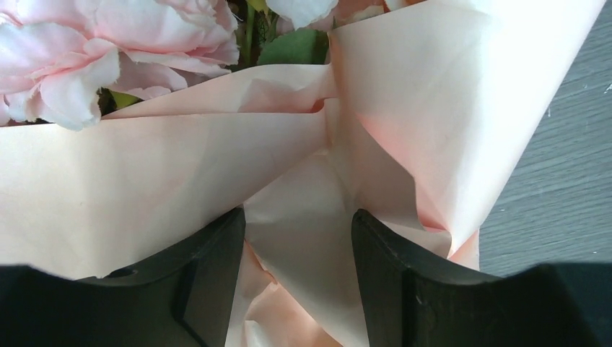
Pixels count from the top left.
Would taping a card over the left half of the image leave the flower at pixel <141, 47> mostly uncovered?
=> no
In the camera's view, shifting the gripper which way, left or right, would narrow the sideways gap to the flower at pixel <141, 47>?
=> left
